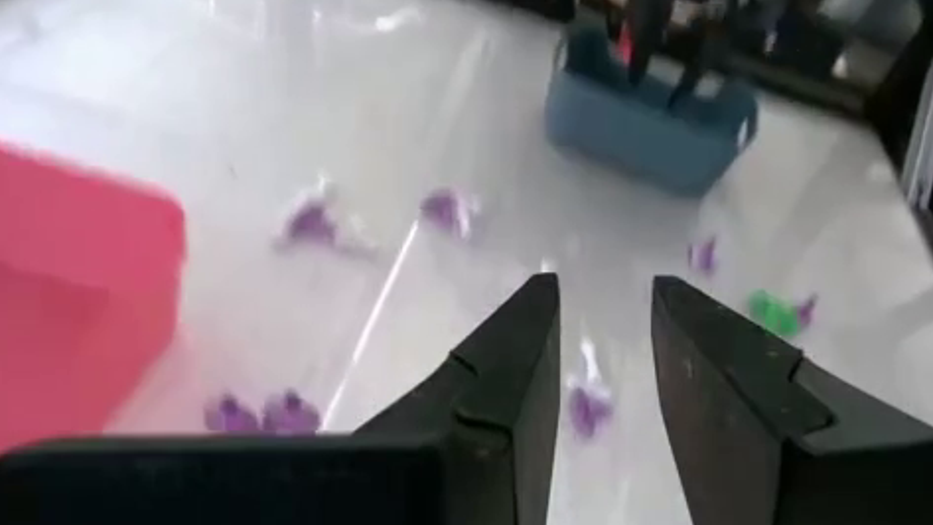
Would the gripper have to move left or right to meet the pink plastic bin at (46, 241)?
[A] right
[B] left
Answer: B
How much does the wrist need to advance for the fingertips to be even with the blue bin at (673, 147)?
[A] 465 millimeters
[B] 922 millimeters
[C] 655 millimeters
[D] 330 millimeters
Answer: D
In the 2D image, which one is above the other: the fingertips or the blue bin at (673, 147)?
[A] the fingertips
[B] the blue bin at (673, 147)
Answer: B
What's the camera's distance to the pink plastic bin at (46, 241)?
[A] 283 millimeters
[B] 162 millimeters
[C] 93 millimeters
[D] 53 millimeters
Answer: A
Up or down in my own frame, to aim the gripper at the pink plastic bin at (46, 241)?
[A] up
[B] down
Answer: B
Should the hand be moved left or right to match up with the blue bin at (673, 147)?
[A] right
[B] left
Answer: A
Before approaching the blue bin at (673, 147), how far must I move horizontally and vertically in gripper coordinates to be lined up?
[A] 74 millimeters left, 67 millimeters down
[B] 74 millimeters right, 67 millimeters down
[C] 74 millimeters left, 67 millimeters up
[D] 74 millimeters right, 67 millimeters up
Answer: B
